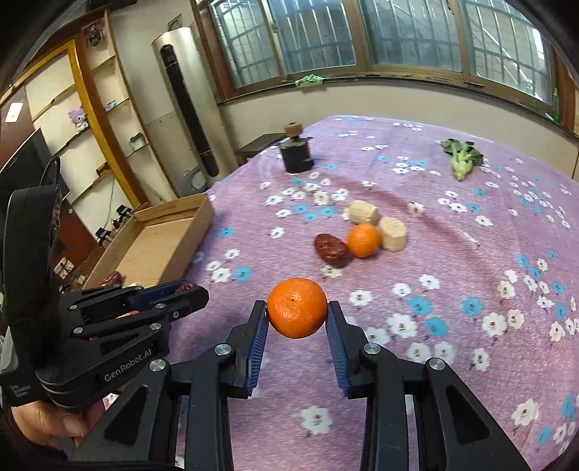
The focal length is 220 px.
Depth comparison of the tangerine located at (296, 301) and the leafy green vegetable: the farther is the leafy green vegetable.
The physical width of the tangerine located at (296, 301) comes out to 3.1 centimeters.
The cardboard box lies at roughly 31.8 centimeters from the camera.
